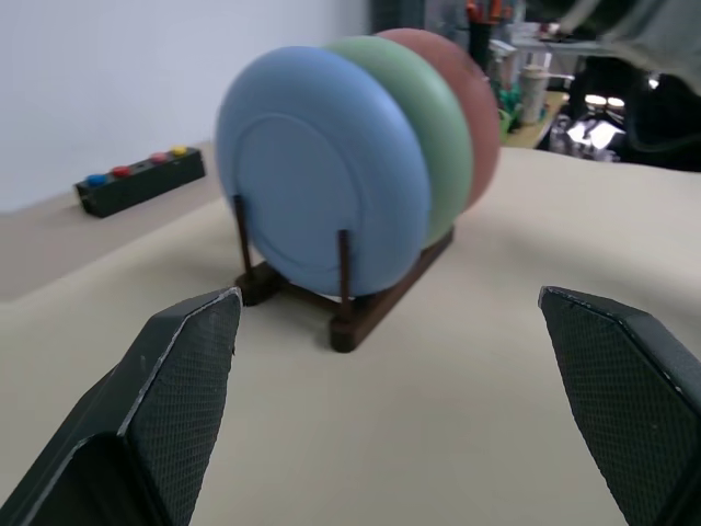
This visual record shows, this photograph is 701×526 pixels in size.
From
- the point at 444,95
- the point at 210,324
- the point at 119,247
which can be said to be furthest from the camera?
the point at 119,247

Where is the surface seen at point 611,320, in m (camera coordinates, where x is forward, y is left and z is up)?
(0.075, -0.045, -0.010)

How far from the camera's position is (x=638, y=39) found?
0.30 meters

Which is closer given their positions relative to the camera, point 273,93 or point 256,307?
point 273,93

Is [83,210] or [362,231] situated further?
[83,210]

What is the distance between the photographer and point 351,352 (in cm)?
32.5

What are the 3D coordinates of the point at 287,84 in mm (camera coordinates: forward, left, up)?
(268, 40, 112)

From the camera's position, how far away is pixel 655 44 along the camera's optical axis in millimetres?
297

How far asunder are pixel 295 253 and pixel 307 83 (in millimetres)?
127

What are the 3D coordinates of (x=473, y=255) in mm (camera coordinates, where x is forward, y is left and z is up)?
(439, -124, 9)

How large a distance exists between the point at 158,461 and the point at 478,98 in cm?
36.7

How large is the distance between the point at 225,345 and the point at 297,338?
0.26m

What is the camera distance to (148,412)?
60mm

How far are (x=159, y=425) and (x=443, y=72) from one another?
1.180 ft

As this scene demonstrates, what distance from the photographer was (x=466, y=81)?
35.5 centimetres

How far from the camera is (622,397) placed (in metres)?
0.07

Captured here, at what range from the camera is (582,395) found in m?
0.09

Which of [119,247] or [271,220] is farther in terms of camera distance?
[119,247]

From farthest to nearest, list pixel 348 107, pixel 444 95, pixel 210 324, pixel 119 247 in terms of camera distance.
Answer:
pixel 119 247
pixel 444 95
pixel 348 107
pixel 210 324

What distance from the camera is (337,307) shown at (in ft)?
1.18

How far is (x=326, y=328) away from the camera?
350 mm

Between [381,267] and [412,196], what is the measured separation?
58mm

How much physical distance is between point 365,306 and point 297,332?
2.29 inches
